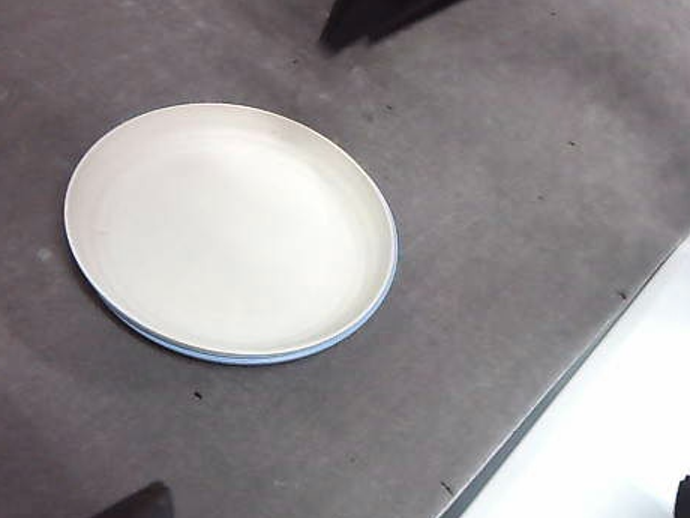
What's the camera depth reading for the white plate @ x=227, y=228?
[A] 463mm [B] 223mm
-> A
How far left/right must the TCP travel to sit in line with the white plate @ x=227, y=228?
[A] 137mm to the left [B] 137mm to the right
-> A
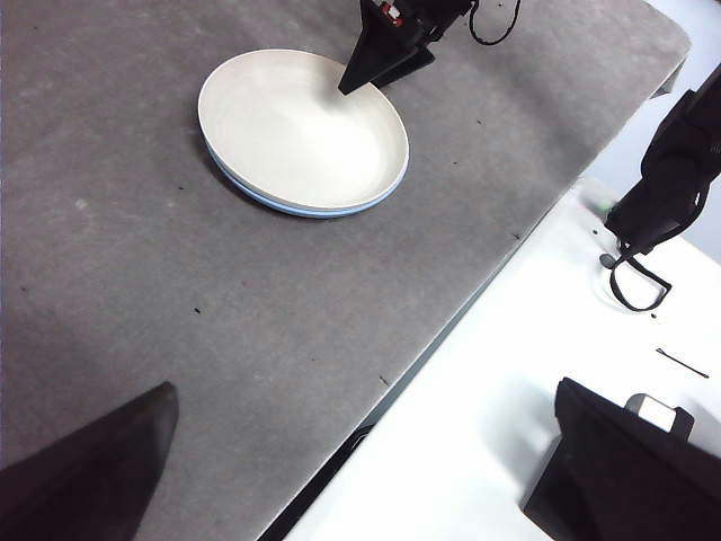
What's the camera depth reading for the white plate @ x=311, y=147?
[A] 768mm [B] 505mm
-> B
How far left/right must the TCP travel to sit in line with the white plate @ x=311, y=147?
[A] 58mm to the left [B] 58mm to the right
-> A
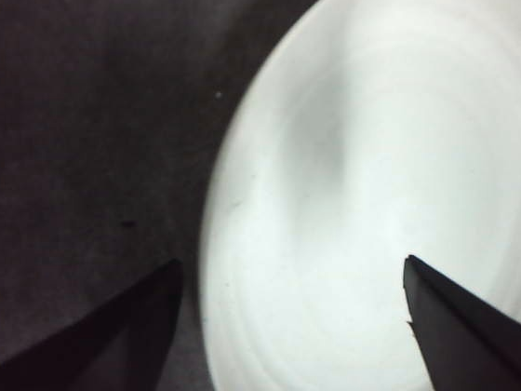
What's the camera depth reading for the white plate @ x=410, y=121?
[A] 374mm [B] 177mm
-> B
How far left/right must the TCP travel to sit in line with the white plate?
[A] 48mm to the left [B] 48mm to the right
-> B
